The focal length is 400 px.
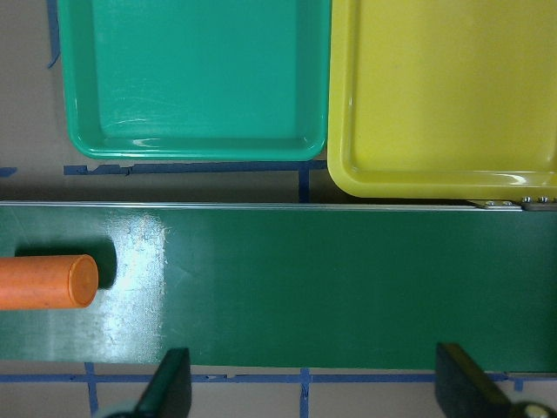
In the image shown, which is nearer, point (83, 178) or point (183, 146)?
point (183, 146)

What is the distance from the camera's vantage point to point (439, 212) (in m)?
0.344

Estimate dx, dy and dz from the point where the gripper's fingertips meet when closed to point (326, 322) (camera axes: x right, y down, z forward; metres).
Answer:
(0.030, 0.044, 0.203)

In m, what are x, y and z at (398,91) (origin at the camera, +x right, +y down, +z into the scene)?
(0.114, -0.114, 0.393)

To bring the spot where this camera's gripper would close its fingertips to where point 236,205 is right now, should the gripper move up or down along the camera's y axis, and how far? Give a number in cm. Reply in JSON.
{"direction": "up", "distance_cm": 6.0}

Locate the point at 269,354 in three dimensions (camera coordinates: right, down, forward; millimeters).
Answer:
(-10, 133, 370)

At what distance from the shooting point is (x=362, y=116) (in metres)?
0.398

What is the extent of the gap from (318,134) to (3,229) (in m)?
0.297

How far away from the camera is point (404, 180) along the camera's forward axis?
38.8cm

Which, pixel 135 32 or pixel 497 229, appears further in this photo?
pixel 135 32

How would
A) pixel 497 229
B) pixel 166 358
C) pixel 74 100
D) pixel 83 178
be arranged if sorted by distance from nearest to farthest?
pixel 166 358 → pixel 497 229 → pixel 74 100 → pixel 83 178

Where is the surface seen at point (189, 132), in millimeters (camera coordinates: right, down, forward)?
(-91, -77, 407)

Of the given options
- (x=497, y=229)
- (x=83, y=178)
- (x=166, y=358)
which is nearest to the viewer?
(x=166, y=358)

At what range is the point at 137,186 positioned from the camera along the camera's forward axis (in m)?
0.421

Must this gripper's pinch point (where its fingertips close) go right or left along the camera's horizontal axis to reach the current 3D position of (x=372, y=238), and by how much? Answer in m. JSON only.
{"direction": "right", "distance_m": 0.068}

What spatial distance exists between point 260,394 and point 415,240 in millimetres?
254

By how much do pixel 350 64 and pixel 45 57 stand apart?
30.0cm

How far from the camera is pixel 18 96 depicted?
408mm

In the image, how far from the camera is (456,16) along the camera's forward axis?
0.379m

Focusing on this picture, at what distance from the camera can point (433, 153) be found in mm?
402

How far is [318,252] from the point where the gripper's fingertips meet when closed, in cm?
19.5

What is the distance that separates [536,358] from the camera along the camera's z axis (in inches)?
14.24

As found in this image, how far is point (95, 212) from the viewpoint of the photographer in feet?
1.160

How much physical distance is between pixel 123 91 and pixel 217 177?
0.410 feet

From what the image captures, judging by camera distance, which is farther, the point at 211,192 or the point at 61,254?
the point at 211,192

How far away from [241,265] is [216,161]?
117mm

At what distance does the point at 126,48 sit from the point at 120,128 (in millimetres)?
77
